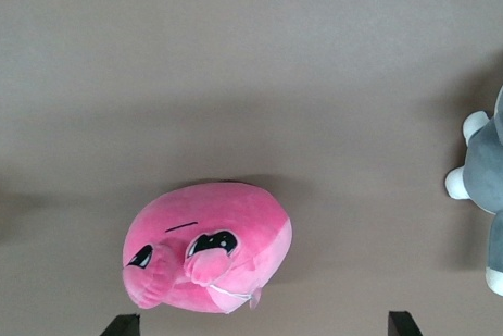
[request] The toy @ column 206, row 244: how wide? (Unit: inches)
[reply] 6.9 in.
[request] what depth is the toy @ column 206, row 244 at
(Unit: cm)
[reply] 37.7 cm.
